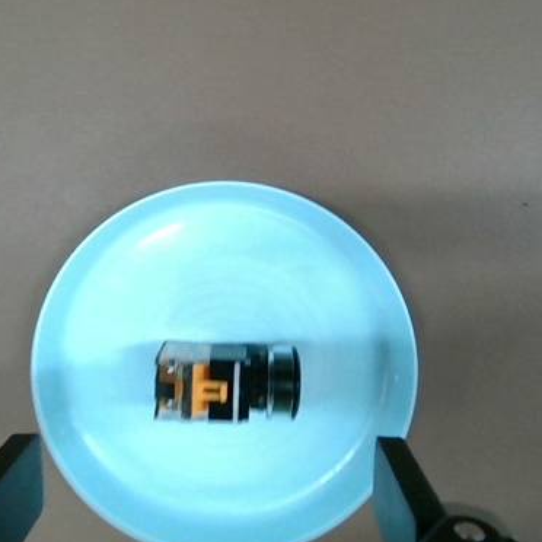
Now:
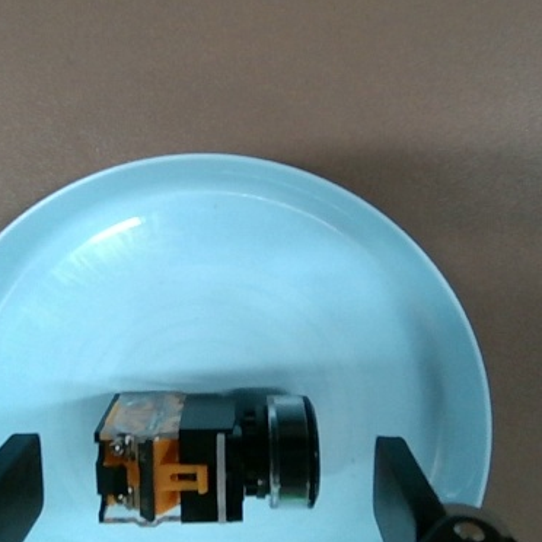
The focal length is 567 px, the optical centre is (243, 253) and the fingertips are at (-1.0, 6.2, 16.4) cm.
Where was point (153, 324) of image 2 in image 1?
[192, 294]
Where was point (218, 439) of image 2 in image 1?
[235, 366]
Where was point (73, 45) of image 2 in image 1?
[148, 103]
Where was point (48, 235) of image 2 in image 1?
[125, 231]
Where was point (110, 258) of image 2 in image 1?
[165, 249]
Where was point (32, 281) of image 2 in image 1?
[113, 261]
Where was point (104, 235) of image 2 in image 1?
[162, 233]
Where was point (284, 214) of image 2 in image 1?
[286, 225]
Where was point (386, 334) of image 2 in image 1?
[352, 311]
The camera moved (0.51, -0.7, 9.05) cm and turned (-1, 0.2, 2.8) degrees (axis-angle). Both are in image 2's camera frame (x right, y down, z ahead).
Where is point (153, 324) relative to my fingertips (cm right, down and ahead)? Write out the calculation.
Same point in image 1: (192, 294)
Lens distortion: small
Without the rotation = (192, 294) rotated by (1, -0.2, -2.8) degrees = (192, 287)
Shift in x = 192 - 153 = 39 px
Pixels from centre = 192 - 243 = -51 px
Depth = (focal length * move right - pixels from centre * move ahead) / shift = (567 * 0.51 - (-51) * 9.05) / 39 = (289.17 - (-461.55)) / 39 = 750.72 / 39 = 19.2 cm
Right of the camera = (x - centre x) * depth / focal length = (153 - 243) * 19.2 / 567 = -3.0 cm
Down from the camera = (y - centre y) * depth / focal length = (324 - 253) * 19.2 / 567 = 2.4 cm
From the fingertips = (right, down, depth) - fingertips = (-3.0, 2.4, 19.2) - (-1.0, 6.2, 16.4) = (-2.0, -3.8, 2.8) cm
Between the fingers? no
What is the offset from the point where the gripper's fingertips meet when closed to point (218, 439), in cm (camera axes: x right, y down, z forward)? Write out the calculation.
Same point in image 1: (235, 366)
Lens distortion: small
Without the rotation = (235, 366) rotated by (1, -0.2, -2.8) degrees = (238, 356)
Shift in y = 356 - 439 = -83 px
Pixels from centre = 356 - 253 = 103 px
Depth = (focal length * move down - pixels from centre * move ahead) / shift = (567 * (-0.7) - 103 * 9.05) / (-83) = (-396.9 - 932.15) / (-83) = -1329.05 / (-83) = 16.0 cm
Right of the camera = (x - centre x) * depth / focal length = (218 - 243) * 16.0 / 567 = -0.7 cm
Down from the camera = (y - centre y) * depth / focal length = (439 - 253) * 16.0 / 567 = 5.2 cm
From the fingertips = (right, down, depth) - fingertips = (-0.7, 5.2, 16.0) - (-1.0, 6.2, 16.4) = (0.3, -1.0, -0.4) cm
Between the fingers? yes
